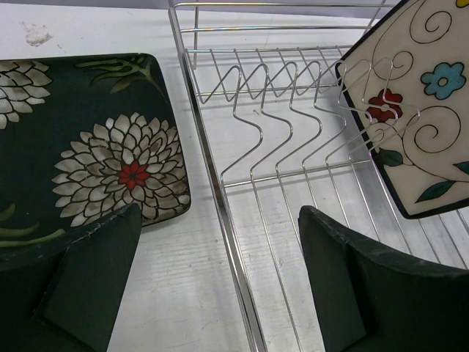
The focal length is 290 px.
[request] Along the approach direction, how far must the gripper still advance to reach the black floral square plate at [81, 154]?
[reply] 11.4 centimeters
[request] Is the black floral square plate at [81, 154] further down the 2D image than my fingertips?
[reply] No
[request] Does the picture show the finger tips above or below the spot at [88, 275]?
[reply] Above
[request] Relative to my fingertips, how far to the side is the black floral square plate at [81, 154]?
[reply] Left 14.0 centimeters
